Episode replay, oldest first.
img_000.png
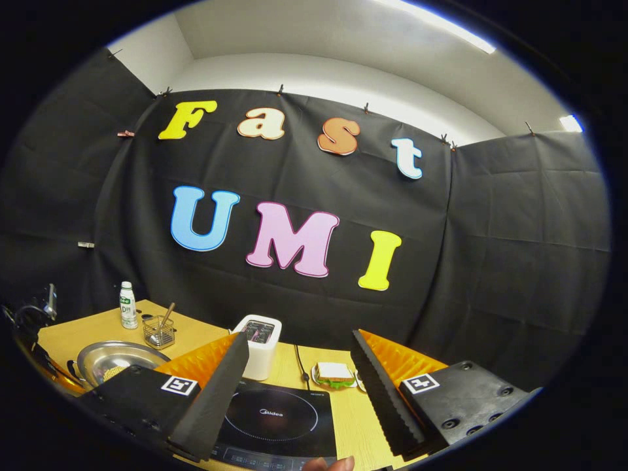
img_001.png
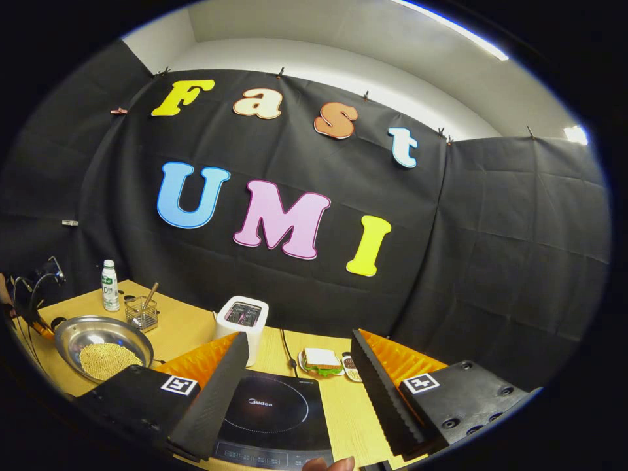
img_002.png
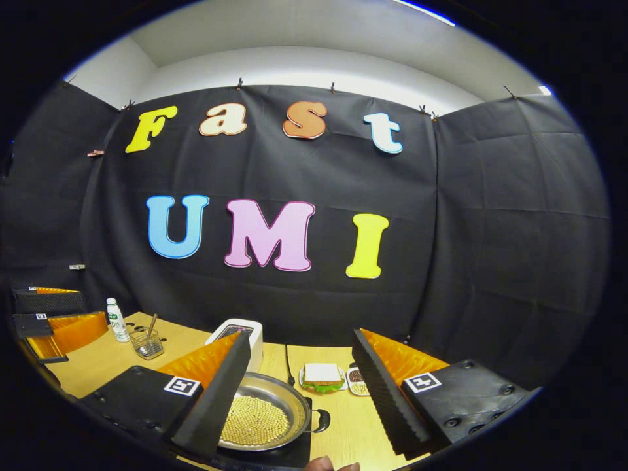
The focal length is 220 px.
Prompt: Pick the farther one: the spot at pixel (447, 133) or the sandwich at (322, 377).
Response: Looks like the spot at pixel (447, 133).

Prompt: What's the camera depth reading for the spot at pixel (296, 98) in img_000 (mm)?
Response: The depth is 966mm.

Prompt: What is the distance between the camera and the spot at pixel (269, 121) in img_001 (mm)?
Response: 849mm.

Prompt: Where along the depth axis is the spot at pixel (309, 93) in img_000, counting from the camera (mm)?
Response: Approximately 1046mm.

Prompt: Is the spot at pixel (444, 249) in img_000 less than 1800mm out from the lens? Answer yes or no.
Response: Yes

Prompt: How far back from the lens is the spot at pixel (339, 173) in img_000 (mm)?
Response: It's about 955mm away.

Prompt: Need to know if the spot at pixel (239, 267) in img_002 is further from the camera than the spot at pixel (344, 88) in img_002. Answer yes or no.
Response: No

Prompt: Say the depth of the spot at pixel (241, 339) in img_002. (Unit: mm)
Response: The camera is 120mm from the spot at pixel (241, 339) in img_002.

